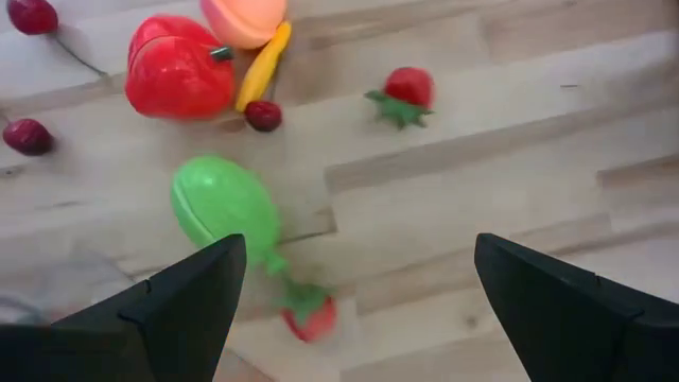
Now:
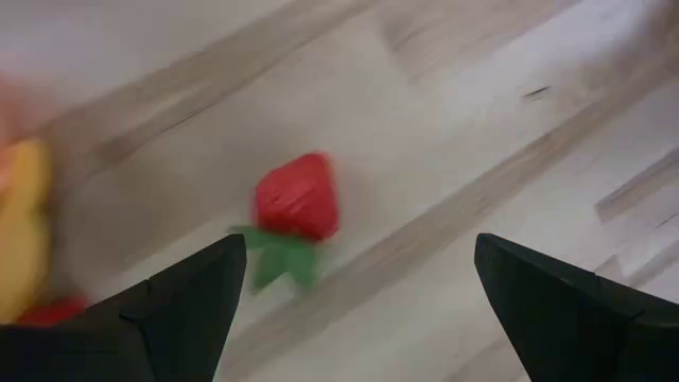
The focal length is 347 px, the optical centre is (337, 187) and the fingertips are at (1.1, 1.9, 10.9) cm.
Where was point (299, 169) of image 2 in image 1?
[412, 72]
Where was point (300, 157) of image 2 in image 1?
[414, 68]
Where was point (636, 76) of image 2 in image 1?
[642, 98]
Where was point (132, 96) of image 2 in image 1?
[341, 18]
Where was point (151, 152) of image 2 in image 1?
[339, 48]
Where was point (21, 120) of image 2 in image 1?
[285, 14]
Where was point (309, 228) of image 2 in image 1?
[412, 98]
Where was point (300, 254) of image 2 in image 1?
[406, 109]
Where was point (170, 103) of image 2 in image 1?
[357, 27]
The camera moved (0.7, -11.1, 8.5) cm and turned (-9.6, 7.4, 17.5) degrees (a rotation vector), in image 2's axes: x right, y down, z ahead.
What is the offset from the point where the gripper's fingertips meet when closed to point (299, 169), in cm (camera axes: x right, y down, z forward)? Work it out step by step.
Match in image 1: (412, 72)
Lens distortion: small
Without the rotation = (412, 72) rotated by (9.6, -7.4, -17.5) degrees = (321, -6)
Parallax in y = -6 - 169 = -175 px
Pixels from centre = -6 - 187 = -193 px
Depth = (focal length * move down - pixels from centre * move ahead) / parallax = (347 * (-11.1) - (-193) * 8.5) / (-175) = (-3851.7 - (-1640.5)) / (-175) = -2211.2 / (-175) = 12.6 cm
Right of the camera = (x - centre x) * depth / focal length = (299 - 337) * 12.6 / 347 = -1.4 cm
Down from the camera = (y - centre y) * depth / focal length = (169 - 187) * 12.6 / 347 = -0.7 cm
From the fingertips = (right, down, depth) - fingertips = (-1.4, -0.7, 12.6) - (1.1, 1.9, 10.9) = (-2.5, -2.6, 1.7) cm
Between the fingers? no
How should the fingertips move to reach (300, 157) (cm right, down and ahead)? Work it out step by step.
Match in image 1: (414, 68)
Lens distortion: small
Without the rotation = (414, 68) rotated by (9.6, -7.4, -17.5) degrees = (322, -11)
Parallax in y = -11 - 157 = -168 px
Pixels from centre = -11 - 187 = -198 px
Depth = (focal length * move down - pixels from centre * move ahead) / parallax = (347 * (-11.1) - (-198) * 8.5) / (-168) = (-3851.7 - (-1683)) / (-168) = -2168.7 / (-168) = 12.9 cm
Right of the camera = (x - centre x) * depth / focal length = (300 - 337) * 12.9 / 347 = -1.4 cm
Down from the camera = (y - centre y) * depth / focal length = (157 - 187) * 12.9 / 347 = -1.1 cm
From the fingertips = (right, down, depth) - fingertips = (-1.4, -1.1, 12.9) - (1.1, 1.9, 10.9) = (-2.5, -3.0, 2.0) cm
Between the fingers? no
